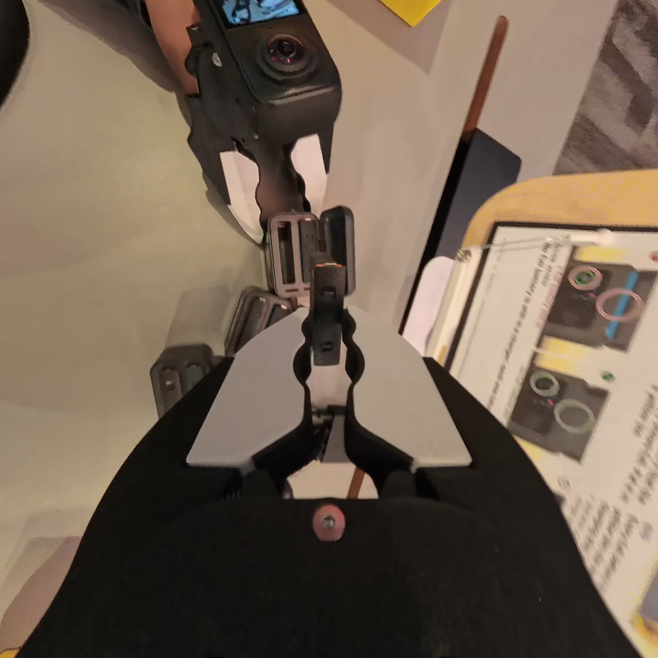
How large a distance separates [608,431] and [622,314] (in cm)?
8.3

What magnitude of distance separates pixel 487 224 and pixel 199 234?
27.2 centimetres

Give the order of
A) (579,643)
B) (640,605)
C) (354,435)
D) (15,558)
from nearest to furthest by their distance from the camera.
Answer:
(579,643) < (354,435) < (640,605) < (15,558)

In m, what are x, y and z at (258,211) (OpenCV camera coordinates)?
(-0.062, -0.104, 0.244)

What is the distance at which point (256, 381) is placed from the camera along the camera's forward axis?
0.085m

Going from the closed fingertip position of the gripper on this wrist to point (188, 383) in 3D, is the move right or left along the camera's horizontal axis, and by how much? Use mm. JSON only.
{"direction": "left", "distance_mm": 123}

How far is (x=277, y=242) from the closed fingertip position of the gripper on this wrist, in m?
0.127

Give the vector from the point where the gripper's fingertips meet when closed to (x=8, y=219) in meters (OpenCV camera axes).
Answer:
(-0.253, -0.078, 0.074)

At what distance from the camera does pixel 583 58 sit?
377 mm

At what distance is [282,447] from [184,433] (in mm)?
25

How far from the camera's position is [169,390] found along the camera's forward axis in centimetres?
23.7

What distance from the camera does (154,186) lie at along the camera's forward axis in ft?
0.805

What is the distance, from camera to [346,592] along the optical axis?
1.64 inches

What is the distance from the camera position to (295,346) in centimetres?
9.9

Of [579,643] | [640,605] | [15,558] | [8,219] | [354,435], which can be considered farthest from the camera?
[15,558]

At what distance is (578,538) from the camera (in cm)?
20.1

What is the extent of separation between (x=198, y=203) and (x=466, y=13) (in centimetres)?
36.4

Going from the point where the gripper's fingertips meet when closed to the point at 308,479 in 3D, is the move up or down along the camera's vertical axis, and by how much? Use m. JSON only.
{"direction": "down", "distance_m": 0.215}

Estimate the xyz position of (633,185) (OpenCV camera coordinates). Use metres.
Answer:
(0.215, -0.101, 0.195)

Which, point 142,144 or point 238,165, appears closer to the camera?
point 238,165

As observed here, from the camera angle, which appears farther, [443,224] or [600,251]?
[443,224]

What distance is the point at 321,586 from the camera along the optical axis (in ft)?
0.138

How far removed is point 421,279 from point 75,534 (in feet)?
1.579

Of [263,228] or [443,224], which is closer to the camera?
[263,228]

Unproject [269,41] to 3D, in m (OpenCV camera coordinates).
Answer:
(-0.024, -0.116, 0.112)

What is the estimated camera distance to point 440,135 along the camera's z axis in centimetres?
32.9

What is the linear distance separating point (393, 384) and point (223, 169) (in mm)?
208
